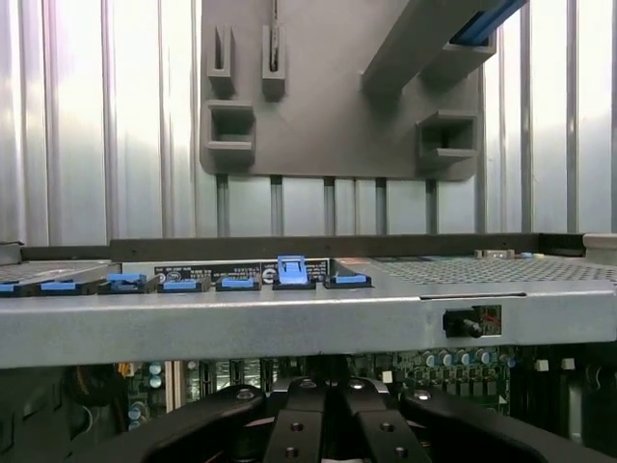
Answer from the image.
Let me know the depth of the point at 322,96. 28.0 centimetres
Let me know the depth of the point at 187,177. 27.6 centimetres
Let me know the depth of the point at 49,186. 26.6 centimetres
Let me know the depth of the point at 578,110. 30.5 centimetres
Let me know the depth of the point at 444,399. 9.8 centimetres
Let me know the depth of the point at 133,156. 27.1 centimetres
